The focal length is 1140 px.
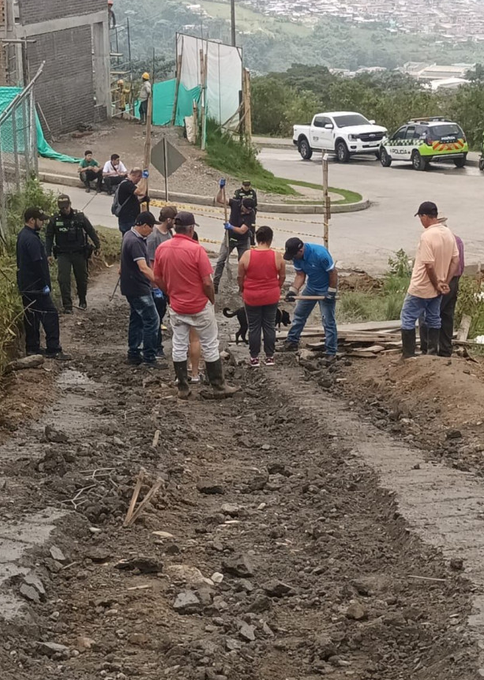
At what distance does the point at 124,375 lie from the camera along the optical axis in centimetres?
1284

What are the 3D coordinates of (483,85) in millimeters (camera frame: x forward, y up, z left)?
(52527, 11756, -11154)

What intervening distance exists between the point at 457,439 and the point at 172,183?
21342mm

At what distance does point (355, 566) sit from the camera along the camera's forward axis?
730 cm

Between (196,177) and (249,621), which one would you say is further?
(196,177)

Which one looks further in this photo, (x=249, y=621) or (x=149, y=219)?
(x=149, y=219)

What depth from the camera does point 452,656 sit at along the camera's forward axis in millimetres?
5736

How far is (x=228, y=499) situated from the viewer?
8712 mm

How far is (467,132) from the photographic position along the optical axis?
4522 cm

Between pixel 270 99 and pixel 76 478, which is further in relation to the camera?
pixel 270 99

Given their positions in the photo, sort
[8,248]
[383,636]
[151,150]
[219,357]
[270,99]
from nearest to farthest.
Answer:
1. [383,636]
2. [219,357]
3. [8,248]
4. [151,150]
5. [270,99]

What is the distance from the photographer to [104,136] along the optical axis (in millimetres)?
35682

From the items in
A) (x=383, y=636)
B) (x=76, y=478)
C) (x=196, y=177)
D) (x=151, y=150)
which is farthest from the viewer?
(x=196, y=177)

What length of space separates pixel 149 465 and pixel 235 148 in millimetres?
25888

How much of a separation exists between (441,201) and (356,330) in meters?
16.3

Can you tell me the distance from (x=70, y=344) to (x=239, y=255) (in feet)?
13.7

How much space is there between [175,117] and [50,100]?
474 cm

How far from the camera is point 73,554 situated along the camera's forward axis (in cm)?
732

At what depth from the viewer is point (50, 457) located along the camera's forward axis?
891 centimetres

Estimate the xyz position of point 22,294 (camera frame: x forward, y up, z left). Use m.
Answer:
(12.70, 0.51, 2.45)

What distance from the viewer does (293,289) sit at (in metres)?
12.9

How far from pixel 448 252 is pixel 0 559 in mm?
6524

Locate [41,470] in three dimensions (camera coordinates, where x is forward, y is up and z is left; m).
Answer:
(8.77, -1.01, 1.55)
